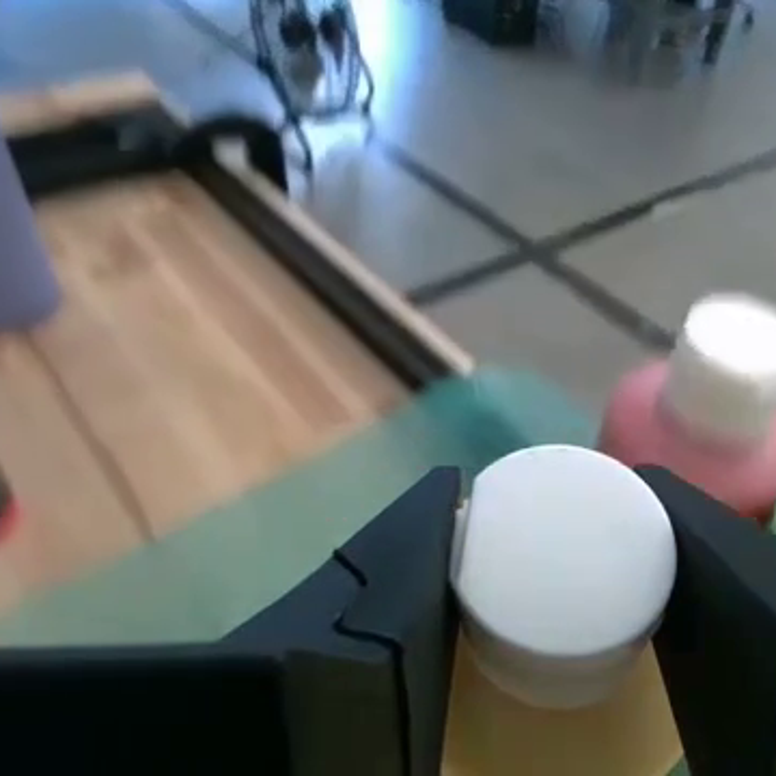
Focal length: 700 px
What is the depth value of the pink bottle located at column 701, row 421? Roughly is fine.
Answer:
The depth is 16 centimetres.
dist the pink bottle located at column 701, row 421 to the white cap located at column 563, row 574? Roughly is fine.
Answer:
Close to 9 centimetres.
